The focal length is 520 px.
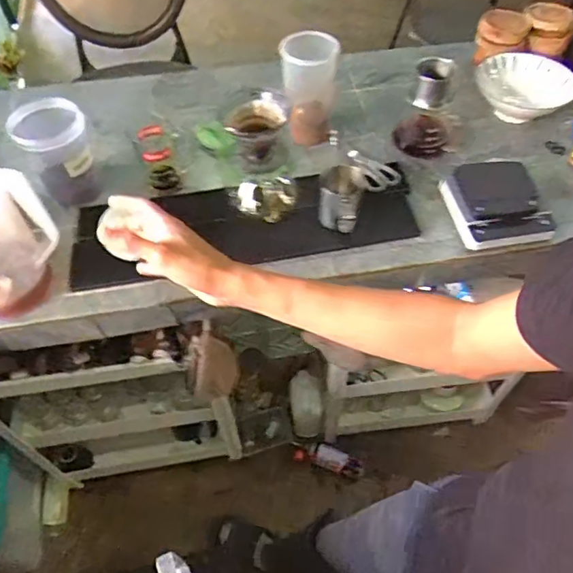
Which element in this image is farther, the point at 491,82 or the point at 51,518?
the point at 51,518

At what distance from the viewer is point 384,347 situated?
1.813ft

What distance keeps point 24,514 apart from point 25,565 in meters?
0.118

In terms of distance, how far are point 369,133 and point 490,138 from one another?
0.244 meters

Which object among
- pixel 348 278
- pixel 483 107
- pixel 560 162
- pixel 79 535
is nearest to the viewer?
pixel 348 278

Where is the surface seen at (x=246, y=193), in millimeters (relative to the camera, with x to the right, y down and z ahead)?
(-70, -164, 921)

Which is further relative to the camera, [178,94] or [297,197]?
[178,94]

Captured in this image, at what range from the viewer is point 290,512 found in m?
1.519

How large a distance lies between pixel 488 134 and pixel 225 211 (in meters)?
0.556

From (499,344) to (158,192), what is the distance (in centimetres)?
66.6

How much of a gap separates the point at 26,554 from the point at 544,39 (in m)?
1.709

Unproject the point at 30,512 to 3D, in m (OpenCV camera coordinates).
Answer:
(-0.668, 0.588, 1.351)

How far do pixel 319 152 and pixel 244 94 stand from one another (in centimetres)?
25.3

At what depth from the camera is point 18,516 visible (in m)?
1.319

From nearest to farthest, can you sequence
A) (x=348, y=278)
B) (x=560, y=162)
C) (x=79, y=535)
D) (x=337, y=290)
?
(x=337, y=290), (x=348, y=278), (x=560, y=162), (x=79, y=535)

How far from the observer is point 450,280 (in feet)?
3.001

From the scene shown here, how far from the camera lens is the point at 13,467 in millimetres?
1330

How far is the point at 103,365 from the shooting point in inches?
39.91

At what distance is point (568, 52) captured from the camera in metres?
1.145

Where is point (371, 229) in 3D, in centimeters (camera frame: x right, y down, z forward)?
(14.5, -9.7, 88.5)

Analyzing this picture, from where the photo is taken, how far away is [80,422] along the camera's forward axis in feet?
4.042

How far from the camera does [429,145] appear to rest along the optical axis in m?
0.982

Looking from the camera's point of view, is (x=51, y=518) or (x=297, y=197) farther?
(x=51, y=518)
